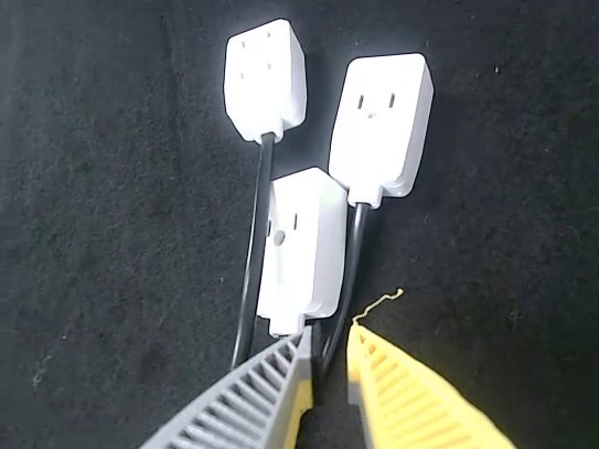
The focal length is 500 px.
Question: What's the grasp width for the white plug at column 266, row 74? No need to be exact.
Answer: approximately 3cm

